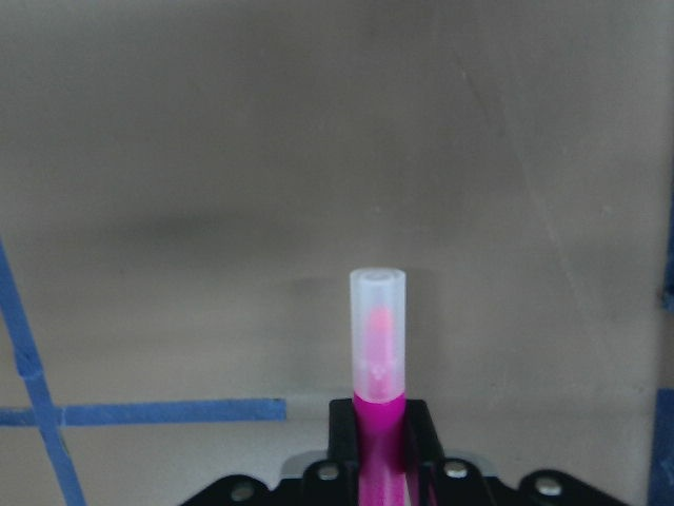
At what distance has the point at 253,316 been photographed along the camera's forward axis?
0.177 metres

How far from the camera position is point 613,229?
0.505 feet

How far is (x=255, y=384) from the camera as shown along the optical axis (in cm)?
18.6

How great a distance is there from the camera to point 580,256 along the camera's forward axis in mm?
158

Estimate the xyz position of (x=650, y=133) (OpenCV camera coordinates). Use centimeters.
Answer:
(9.2, -3.6, 14.5)

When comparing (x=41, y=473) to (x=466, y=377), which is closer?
(x=466, y=377)

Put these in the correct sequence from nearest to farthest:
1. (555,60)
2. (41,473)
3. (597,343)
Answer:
1. (555,60)
2. (597,343)
3. (41,473)

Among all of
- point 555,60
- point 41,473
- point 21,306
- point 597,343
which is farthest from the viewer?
point 41,473

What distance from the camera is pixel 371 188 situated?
15.9cm

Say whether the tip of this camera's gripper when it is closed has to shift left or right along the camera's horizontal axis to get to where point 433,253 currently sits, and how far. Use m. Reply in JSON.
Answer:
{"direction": "right", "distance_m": 0.019}

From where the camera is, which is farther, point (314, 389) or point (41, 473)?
point (41, 473)

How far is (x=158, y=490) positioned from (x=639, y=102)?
9.00 inches

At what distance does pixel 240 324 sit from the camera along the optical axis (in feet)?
0.587

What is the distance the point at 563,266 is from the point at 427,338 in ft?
0.168

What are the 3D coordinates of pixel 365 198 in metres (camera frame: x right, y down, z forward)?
(0.009, -0.018, 0.160)

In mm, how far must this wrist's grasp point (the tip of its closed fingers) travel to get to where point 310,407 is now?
35

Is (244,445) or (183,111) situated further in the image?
(244,445)

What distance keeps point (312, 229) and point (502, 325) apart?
0.239ft

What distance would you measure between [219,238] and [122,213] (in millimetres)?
36

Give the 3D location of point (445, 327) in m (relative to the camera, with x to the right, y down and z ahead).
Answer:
(0.037, 0.025, 0.170)

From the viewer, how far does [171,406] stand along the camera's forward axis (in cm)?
19.3

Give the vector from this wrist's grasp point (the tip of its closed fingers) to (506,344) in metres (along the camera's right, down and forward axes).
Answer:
(0.045, -0.027, 0.009)

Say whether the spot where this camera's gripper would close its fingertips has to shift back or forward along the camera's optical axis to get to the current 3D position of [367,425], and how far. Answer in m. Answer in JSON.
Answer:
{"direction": "back", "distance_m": 0.022}

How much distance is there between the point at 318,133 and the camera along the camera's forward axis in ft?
0.512

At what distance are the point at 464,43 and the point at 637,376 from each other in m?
0.125

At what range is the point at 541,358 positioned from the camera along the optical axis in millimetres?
169

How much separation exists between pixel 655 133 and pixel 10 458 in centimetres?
27.7
